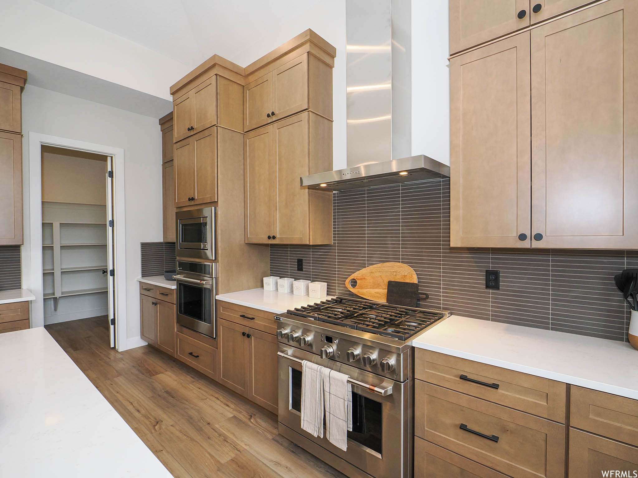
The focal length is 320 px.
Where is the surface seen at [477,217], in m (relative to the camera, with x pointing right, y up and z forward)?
(0.83, 0.11, 1.65)

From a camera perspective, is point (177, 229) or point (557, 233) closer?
point (557, 233)

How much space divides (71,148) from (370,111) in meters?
3.38

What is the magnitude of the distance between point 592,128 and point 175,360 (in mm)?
3995

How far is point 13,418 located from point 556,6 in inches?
100

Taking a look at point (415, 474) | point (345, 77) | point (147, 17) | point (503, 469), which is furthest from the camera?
point (147, 17)

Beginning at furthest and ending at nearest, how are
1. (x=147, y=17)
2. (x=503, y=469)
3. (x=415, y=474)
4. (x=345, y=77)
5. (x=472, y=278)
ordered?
(x=147, y=17) > (x=345, y=77) > (x=472, y=278) > (x=415, y=474) > (x=503, y=469)

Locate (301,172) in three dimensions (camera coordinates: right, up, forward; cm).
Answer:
(-14, 53, 250)

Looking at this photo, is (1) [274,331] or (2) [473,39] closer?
(2) [473,39]

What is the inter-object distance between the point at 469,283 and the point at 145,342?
12.8ft

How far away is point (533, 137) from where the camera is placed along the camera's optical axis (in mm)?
1484

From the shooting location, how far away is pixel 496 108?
1585mm

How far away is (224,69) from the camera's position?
112 inches

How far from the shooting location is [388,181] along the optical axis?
2248 mm

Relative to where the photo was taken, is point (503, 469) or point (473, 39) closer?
point (503, 469)

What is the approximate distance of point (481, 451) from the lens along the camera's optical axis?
1.42 metres

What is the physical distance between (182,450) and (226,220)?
1754mm

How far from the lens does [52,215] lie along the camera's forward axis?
16.2ft

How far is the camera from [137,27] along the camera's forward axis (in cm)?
316

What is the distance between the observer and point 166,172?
162 inches

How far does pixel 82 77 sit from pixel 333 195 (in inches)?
107

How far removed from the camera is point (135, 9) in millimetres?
2996

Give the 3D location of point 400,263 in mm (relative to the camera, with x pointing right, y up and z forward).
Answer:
(598, -180, 2320)
